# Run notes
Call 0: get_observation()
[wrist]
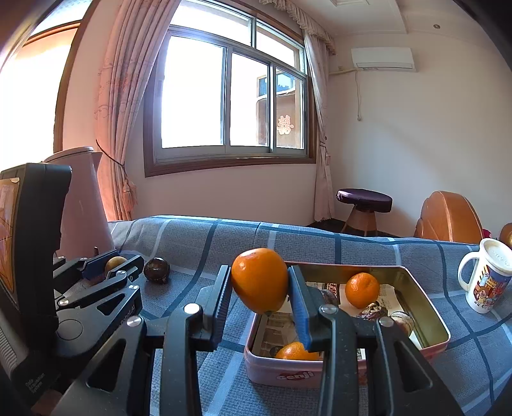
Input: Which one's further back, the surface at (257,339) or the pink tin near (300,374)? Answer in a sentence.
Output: The surface at (257,339) sits farther back.
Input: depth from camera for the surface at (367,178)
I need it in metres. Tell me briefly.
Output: Close to 2.12m.
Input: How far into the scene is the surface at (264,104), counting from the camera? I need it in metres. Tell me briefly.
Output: Approximately 1.60m.
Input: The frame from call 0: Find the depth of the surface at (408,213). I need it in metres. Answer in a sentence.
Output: That's 1.84m.
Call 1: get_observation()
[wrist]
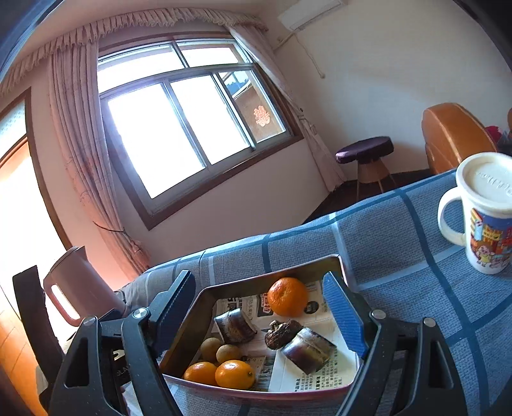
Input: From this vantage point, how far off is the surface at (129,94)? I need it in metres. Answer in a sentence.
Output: I'd estimate 1.04m.
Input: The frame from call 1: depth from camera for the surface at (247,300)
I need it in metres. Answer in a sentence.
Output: I'd estimate 0.26m.
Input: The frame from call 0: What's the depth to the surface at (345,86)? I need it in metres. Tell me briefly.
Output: Roughly 1.91m.
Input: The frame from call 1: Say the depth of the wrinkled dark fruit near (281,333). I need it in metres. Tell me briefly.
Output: Somewhere near 0.16m.
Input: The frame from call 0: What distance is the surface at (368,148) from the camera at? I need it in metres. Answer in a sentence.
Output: I'd say 2.00m.
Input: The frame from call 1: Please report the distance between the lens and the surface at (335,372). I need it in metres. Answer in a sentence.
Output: The depth is 0.12m.
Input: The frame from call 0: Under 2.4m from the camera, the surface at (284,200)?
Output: yes
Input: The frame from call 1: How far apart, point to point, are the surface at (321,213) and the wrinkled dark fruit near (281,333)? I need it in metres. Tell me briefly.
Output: Somewhere around 1.97m.
